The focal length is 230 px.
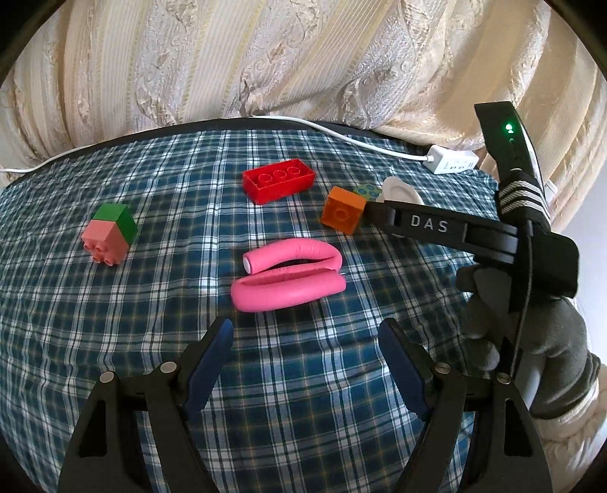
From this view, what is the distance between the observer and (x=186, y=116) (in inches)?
11.41

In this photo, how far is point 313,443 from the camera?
0.334ft

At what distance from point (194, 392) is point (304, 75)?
36.0 centimetres

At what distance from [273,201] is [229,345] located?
14.5 centimetres

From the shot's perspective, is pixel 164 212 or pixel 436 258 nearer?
pixel 164 212

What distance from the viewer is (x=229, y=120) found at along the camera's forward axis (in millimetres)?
308

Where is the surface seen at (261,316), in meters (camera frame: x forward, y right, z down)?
(0.146, -0.028, 0.038)

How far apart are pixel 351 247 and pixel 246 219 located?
0.305 feet

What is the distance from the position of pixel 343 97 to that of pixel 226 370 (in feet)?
1.19

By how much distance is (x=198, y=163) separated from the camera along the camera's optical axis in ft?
0.77

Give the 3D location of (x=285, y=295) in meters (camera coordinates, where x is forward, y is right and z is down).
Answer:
(0.133, -0.011, 0.022)

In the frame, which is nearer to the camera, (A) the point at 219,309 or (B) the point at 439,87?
(A) the point at 219,309

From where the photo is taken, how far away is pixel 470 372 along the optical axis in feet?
0.45

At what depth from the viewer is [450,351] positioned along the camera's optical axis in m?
0.15

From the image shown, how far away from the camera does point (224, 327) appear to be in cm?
10.0

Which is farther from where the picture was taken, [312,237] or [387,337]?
[312,237]

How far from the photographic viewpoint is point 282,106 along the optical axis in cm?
31.3
